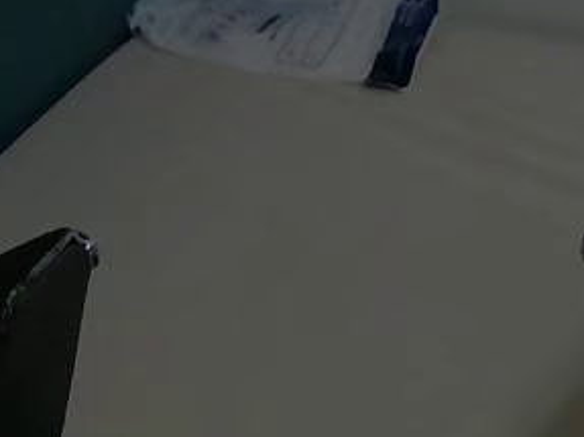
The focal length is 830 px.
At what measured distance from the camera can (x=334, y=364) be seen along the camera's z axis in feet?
1.581

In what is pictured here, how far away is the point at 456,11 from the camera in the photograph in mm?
854

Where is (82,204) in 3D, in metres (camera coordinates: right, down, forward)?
(-0.158, -0.011, 0.620)

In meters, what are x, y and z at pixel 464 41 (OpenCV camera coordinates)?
(0.175, -0.179, 0.828)

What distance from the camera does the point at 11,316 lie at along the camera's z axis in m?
0.085

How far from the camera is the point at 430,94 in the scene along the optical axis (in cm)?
75.6

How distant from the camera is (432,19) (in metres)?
0.828

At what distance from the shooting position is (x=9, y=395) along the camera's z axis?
0.082 m

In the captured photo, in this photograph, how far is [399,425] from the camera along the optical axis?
1.457ft

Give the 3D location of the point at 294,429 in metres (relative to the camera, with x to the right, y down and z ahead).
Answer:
(0.001, 0.112, 0.444)

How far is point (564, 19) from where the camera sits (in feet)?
2.731

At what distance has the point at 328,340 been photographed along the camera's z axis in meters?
0.499
